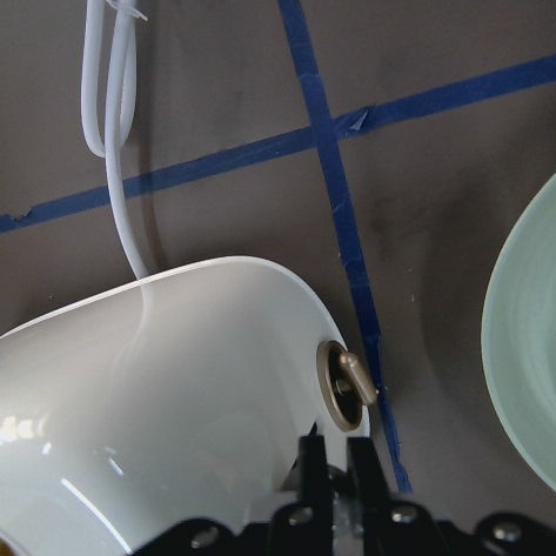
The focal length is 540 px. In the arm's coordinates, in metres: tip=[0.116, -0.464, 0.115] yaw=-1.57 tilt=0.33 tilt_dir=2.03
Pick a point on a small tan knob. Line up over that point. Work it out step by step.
Small tan knob: at (341, 386)
Spot straight below the gripper: (388, 338)
Offset right in the picture ≈ -0.013 m
Offset up in the picture ≈ -0.005 m
Picture right, in the arm's axes = (cos(yaw), sin(yaw)) = (cos(-1.57), sin(-1.57)) = (0.001, -1.000)
Picture up, in the arm's axes = (-sin(yaw), cos(yaw)) = (1.000, 0.001)
Move = offset right · picture right + offset up · picture up = -0.013 · (0.001, -1.000) + (-0.005) · (1.000, 0.001) = (-0.005, 0.013) m
Target = tip + move = (0.116, -0.464) + (-0.005, 0.013) = (0.111, -0.451) m
Length of the move = √((-0.005)² + 0.013²) = 0.014 m
Lined up to begin with (within 0.02 m)? 0.014 < 0.02, so yes
